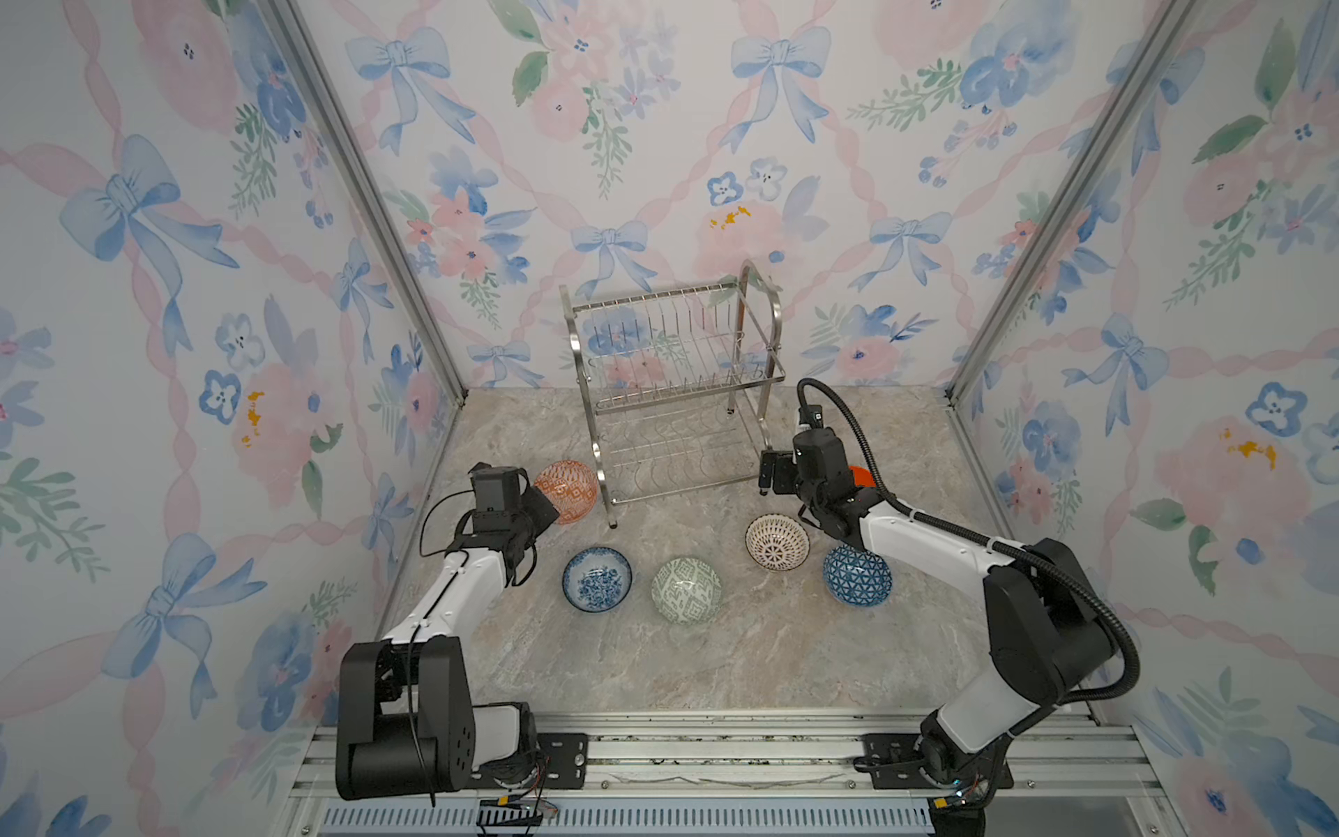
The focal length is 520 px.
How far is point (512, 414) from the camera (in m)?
1.188
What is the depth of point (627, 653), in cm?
85.6
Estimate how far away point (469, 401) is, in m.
1.225
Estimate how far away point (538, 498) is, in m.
0.813
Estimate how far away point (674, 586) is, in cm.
91.1
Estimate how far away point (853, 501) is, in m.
0.679
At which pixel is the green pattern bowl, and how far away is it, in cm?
(693, 598), 90.3 cm
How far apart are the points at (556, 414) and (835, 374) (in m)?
0.655
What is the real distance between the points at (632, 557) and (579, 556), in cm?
10.5
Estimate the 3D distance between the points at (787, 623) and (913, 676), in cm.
20.9
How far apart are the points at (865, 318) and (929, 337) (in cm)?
15.7
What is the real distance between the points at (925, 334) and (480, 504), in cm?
97.4
